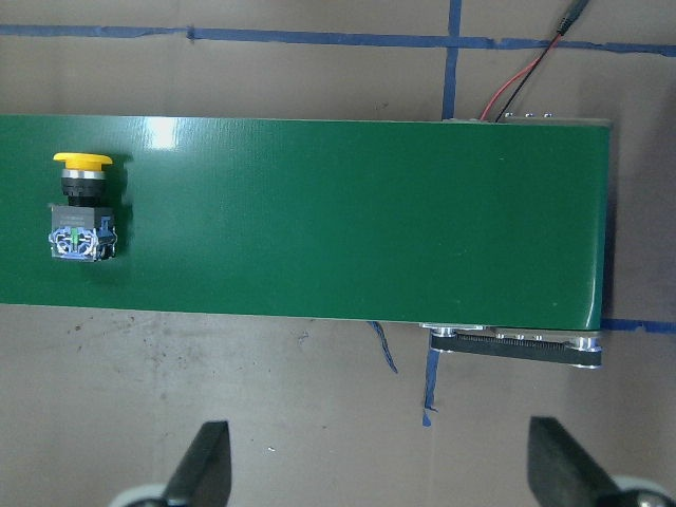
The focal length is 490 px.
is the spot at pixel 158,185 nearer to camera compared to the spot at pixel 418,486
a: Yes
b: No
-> a
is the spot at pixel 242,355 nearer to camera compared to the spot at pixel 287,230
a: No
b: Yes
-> a
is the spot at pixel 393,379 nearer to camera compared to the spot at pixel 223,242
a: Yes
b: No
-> b
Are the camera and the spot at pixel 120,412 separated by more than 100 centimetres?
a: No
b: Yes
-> a
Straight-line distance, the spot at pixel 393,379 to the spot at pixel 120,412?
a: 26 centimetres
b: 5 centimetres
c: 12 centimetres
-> a
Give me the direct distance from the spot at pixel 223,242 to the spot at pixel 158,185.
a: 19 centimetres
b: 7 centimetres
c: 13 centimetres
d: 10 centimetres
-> b
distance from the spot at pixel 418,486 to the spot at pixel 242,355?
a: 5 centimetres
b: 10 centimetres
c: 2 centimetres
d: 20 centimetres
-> d
